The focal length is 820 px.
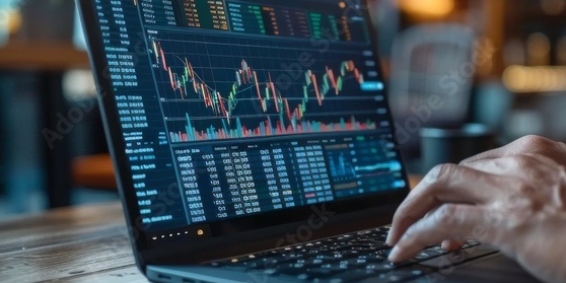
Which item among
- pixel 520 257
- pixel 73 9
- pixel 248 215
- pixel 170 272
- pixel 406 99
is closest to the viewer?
pixel 520 257

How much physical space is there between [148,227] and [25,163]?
2.40 metres

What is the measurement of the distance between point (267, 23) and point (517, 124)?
473cm

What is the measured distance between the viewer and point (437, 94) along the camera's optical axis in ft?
13.5

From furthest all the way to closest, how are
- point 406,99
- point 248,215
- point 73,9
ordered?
point 406,99 → point 73,9 → point 248,215

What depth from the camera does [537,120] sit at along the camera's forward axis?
4936 millimetres

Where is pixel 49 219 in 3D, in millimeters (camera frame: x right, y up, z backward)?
(-283, -96, -1030)

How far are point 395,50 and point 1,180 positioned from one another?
3.09 metres

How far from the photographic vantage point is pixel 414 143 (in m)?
2.77

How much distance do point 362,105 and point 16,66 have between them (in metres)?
1.67

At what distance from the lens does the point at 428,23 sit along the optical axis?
19.5 ft

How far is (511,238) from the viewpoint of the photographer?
468 mm

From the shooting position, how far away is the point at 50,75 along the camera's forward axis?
249 centimetres

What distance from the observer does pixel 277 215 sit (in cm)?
71

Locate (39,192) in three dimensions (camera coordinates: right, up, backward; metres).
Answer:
(-0.79, -0.17, -2.75)

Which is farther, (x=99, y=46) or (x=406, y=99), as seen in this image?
(x=406, y=99)

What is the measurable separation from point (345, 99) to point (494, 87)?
13.5 feet

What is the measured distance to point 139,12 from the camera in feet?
2.22

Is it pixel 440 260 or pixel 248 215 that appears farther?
pixel 248 215

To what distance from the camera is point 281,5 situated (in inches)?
32.1

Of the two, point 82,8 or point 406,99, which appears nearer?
point 82,8

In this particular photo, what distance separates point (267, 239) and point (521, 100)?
5264 mm

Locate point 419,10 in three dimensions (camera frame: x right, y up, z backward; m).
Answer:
(0.98, 0.94, -5.85)
